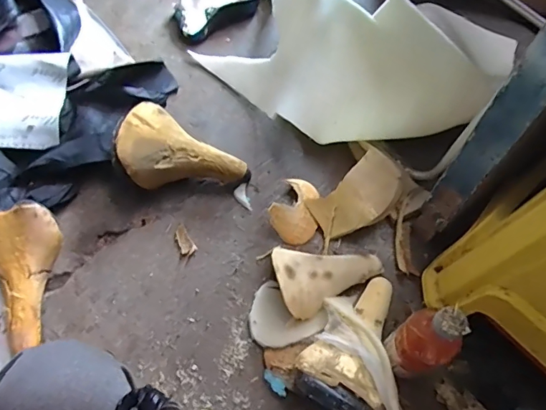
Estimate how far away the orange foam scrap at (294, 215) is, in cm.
77.6
